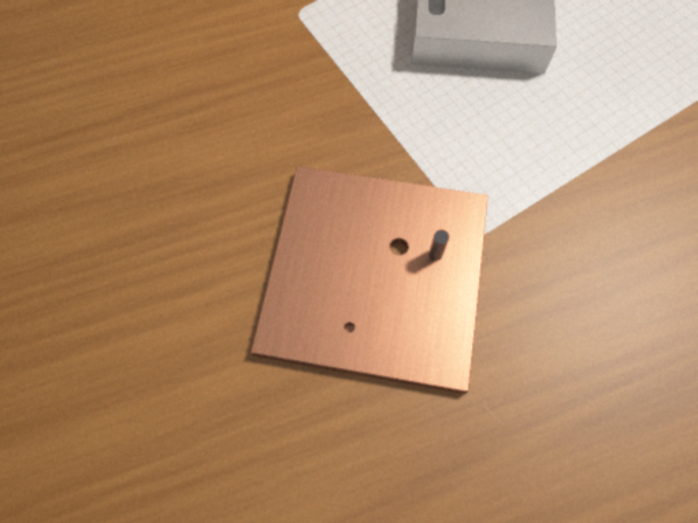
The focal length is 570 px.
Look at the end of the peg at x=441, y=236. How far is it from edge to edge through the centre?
0.4 inches

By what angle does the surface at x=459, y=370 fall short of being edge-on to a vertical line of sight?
90°

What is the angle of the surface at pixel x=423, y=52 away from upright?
0°

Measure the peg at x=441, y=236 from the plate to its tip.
1.1 inches

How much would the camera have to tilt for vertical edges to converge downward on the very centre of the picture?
22°

